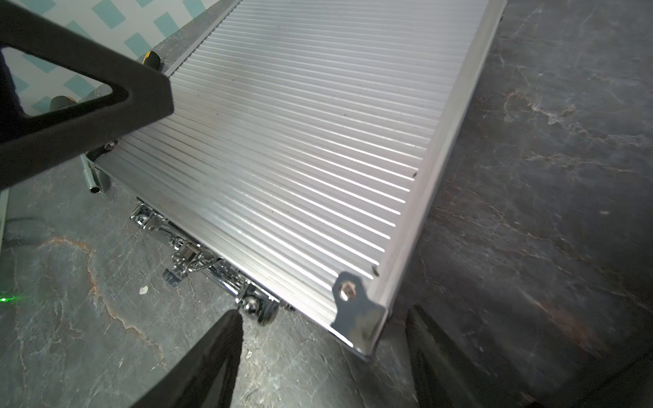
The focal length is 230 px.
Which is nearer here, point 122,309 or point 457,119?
point 457,119

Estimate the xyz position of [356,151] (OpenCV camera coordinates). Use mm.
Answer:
(17, -21, 111)

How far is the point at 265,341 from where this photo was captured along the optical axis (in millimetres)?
147

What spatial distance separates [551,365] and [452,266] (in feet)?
0.185

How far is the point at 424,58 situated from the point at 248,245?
0.130m

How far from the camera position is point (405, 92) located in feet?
0.392

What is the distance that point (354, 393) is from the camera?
125 millimetres

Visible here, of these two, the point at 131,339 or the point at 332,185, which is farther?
the point at 131,339

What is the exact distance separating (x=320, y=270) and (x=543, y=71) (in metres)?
0.223

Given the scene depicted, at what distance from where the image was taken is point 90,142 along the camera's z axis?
83 mm

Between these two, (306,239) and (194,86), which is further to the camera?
(194,86)

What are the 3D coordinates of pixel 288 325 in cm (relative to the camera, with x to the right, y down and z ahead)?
(-2.1, 7.7, 14.7)

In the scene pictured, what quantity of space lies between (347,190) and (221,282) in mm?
116

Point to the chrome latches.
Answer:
(184, 254)

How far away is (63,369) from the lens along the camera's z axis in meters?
0.175

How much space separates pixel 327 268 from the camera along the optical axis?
0.088 meters

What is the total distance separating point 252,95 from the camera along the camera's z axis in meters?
0.149

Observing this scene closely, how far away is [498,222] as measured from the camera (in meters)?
0.141
